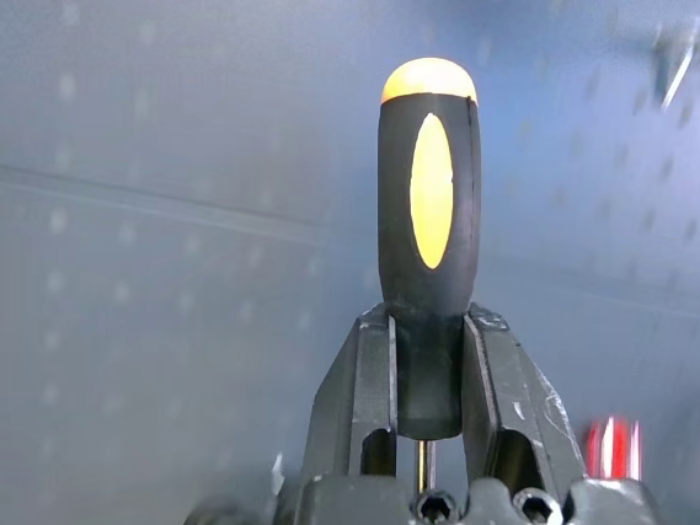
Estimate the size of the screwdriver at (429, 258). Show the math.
Actual size ≈ 8.3 cm
Opposite edges: (429, 58), (429, 440)
Size in pixels = 440 − 58 = 382 px
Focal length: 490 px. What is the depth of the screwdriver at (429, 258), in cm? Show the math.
Distance = focal length × actual size ÷ size in pixels = 490 × 8.3 ÷ 382 = 10.6 cm
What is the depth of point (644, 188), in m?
0.221
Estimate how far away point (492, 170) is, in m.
0.206
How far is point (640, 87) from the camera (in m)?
0.207
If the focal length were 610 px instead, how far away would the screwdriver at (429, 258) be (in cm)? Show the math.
Distance = focal length × actual size ÷ size in pixels = 610 × 8.3 ÷ 382 = 13.3 cm
